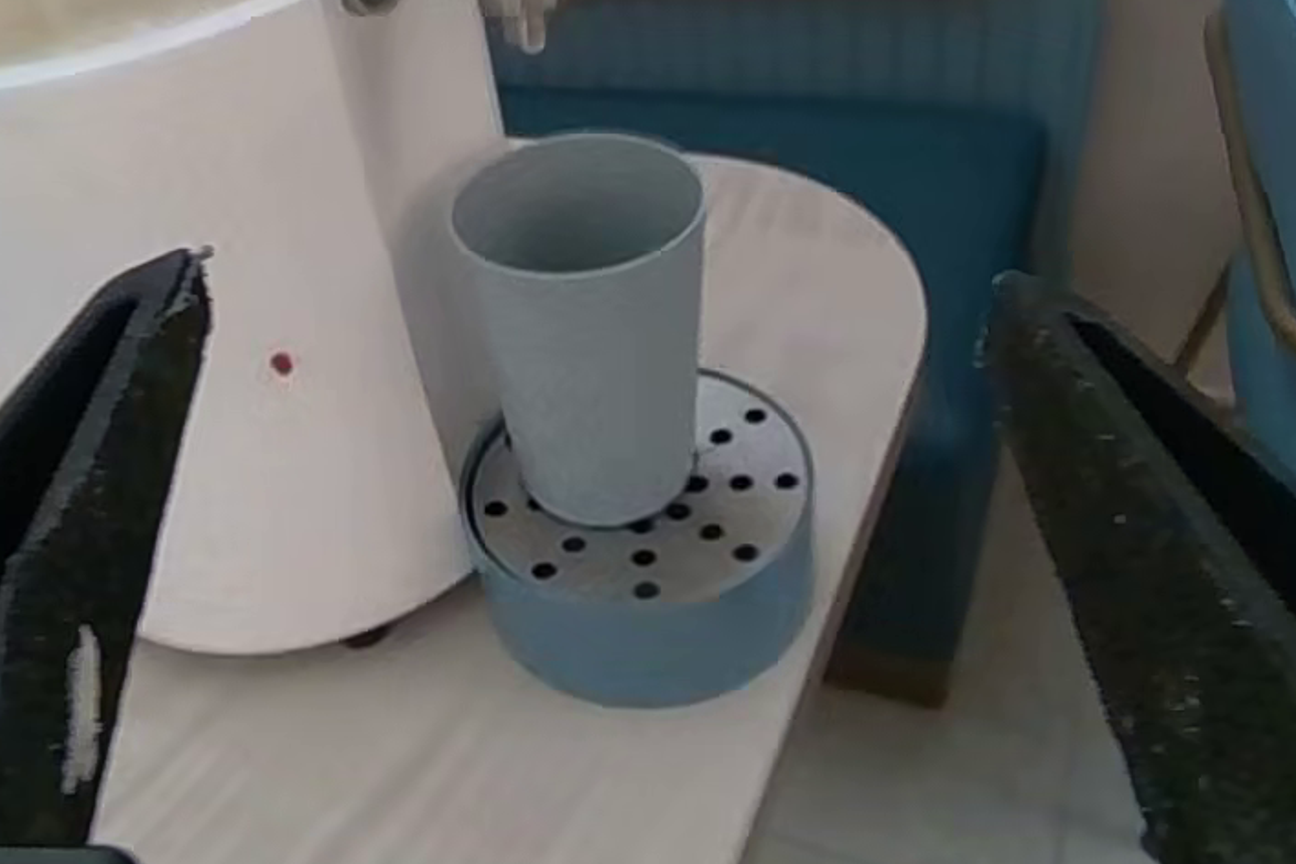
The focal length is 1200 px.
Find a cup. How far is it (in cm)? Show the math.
Pixel: (579, 216)
Edges: (556, 136), (661, 507)
Apparent size = √((661 − 556)² + (507 − 136)²) = 386 px
Actual size ≈ 12.6 cm
Distance = focal length × actual size ÷ apparent size = 1200 × 12.6 ÷ 386 = 39.2 cm
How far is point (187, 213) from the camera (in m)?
0.327
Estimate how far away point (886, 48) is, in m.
1.242
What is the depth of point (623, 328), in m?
0.341
